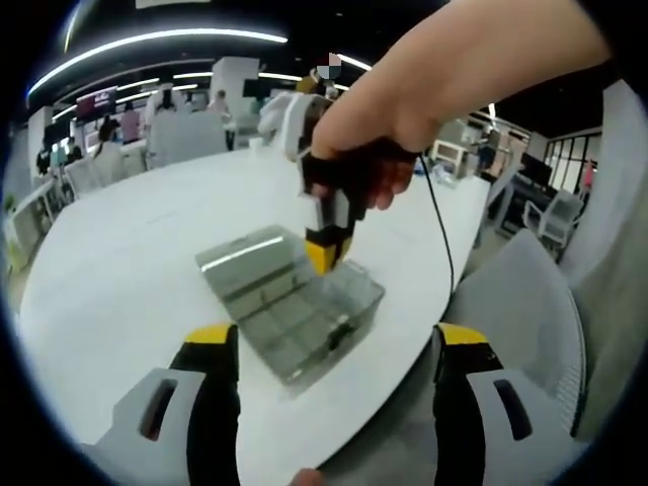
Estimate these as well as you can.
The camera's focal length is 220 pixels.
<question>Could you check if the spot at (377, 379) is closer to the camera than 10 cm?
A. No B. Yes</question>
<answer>A</answer>
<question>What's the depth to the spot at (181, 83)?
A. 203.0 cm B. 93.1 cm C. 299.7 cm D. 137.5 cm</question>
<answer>C</answer>
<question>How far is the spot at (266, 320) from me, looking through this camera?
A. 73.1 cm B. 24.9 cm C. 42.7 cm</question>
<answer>B</answer>
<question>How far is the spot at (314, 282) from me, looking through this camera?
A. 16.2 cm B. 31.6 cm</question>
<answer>B</answer>
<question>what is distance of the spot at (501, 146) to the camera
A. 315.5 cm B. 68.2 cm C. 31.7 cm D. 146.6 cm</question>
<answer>A</answer>
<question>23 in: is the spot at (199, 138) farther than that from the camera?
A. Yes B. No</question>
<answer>A</answer>
